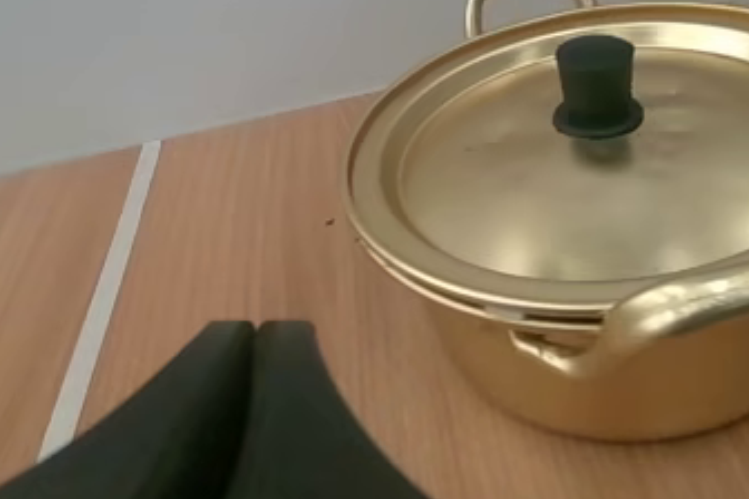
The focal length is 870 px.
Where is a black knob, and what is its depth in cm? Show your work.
Location: (596, 63)
Endpoints: (598, 36), (598, 137)
Apparent span = 137 - 36 = 101 px
Physical span: about 3.1 cm
Depth = focal length * physical span / apparent span = 870 * 3.1 / 101 = 26.7 cm
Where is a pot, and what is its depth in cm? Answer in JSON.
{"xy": [627, 199], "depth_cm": 24.1}
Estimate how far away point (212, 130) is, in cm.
50.2
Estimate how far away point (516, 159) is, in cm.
27.0
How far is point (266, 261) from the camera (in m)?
0.383
